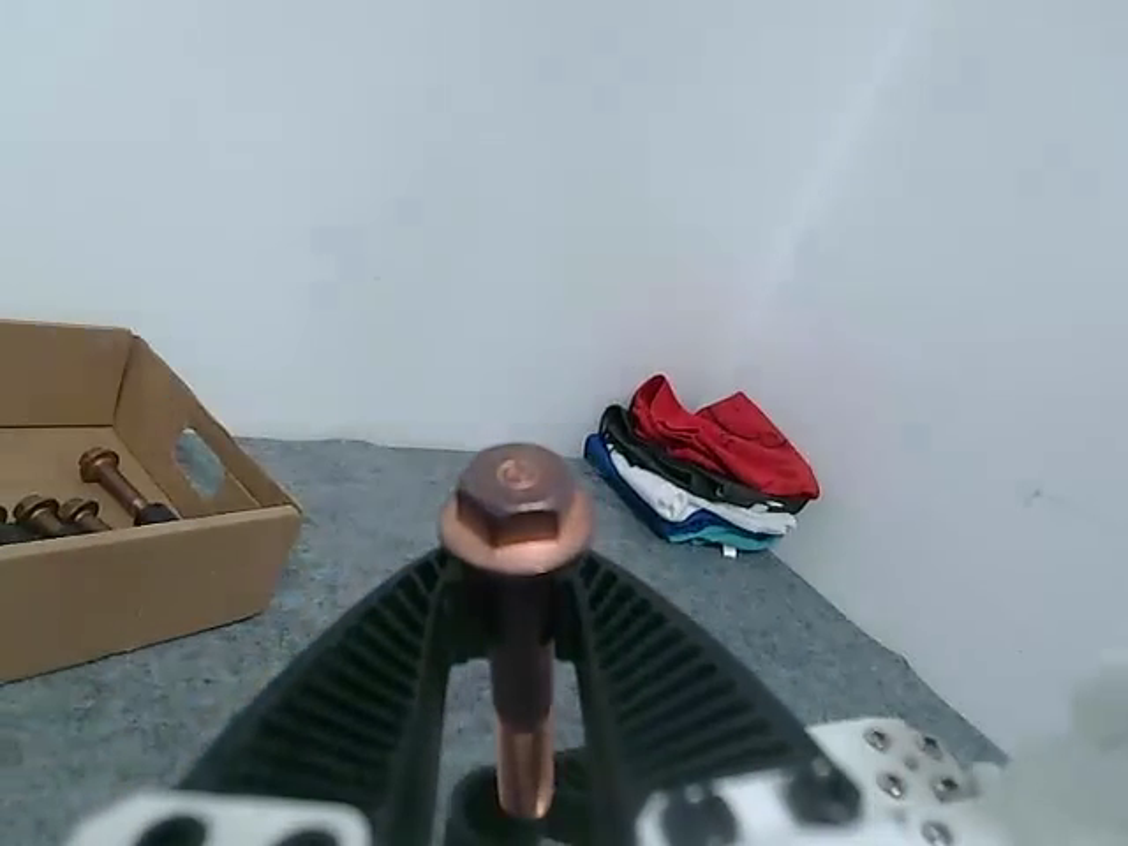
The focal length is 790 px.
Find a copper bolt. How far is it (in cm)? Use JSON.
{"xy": [99, 462], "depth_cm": 43.2}
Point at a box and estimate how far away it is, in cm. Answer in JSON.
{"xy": [83, 598], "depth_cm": 31.7}
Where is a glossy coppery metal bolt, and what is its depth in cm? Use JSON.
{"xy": [515, 520], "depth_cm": 11.0}
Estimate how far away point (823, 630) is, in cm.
68.2
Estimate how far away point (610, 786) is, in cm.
8.1
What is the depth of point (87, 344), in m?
0.452
